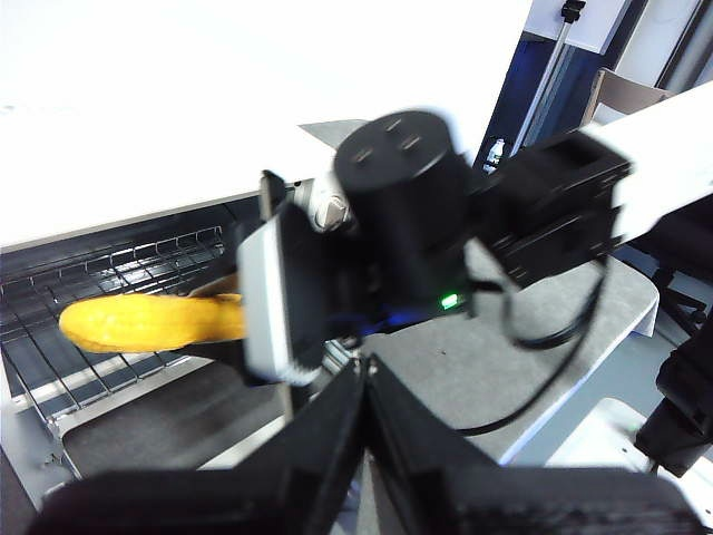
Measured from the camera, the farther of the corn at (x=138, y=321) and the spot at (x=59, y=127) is the spot at (x=59, y=127).
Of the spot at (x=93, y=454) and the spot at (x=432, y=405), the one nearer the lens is the spot at (x=93, y=454).
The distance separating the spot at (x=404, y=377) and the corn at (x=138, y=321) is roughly 41.2 cm.
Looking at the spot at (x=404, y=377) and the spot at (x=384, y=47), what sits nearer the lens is the spot at (x=404, y=377).
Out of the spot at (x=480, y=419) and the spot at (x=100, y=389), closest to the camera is the spot at (x=100, y=389).
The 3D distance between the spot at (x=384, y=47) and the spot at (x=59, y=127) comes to 89.9 cm.
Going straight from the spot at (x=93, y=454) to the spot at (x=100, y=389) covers 5.5 cm.
